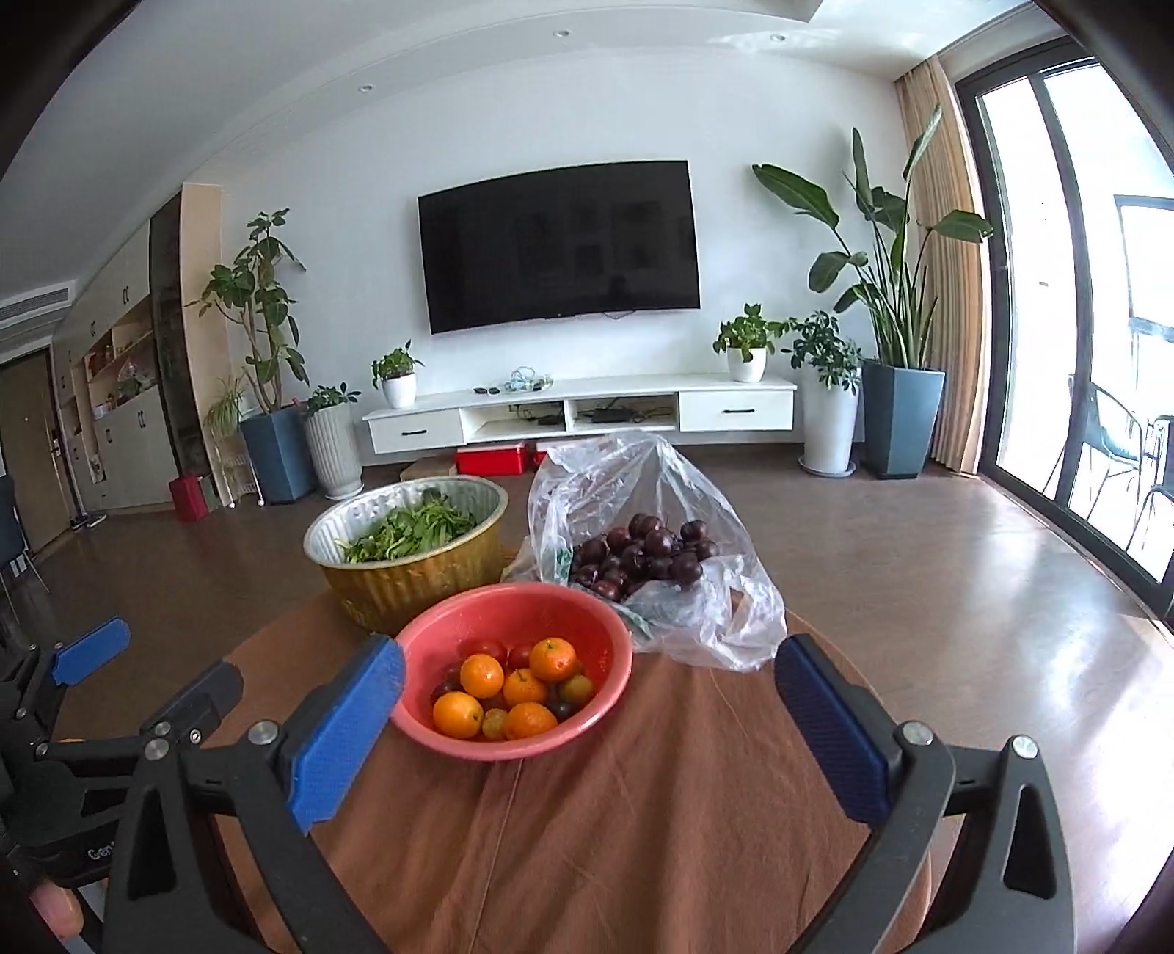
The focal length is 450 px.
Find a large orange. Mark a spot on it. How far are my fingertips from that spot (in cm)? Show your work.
Where the fingertips would meet: pixel (592, 634), depth ≈ 12.9 cm
Large orange: pixel (552, 657), depth ≈ 33.0 cm
Ahead = object depth − fingertip depth = 33.0 − 12.9 = 20.1 cm
Right of the fingertips ≈ -2.9 cm
Down from the fingertips ≈ 7.6 cm
Distance = √(ahead² + right² + down²) = √(20.1² + (-2.9)² + 7.6²) = 21.7 cm
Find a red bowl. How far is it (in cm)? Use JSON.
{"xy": [515, 614], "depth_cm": 40.7}
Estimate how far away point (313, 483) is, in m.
2.338
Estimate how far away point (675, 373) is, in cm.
214.3
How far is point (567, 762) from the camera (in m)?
0.293
